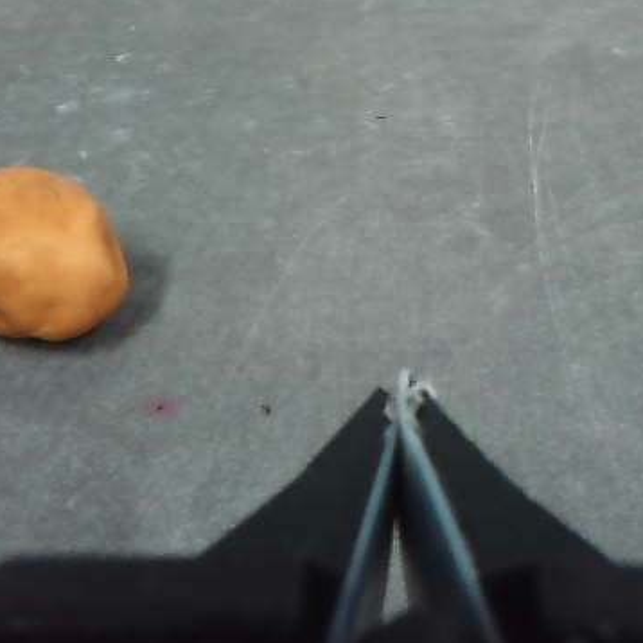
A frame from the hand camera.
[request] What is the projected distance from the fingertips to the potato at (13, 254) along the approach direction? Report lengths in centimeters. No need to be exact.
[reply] 15
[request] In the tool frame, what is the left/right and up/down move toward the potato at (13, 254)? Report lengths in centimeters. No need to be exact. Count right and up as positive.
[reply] [-14, -3]
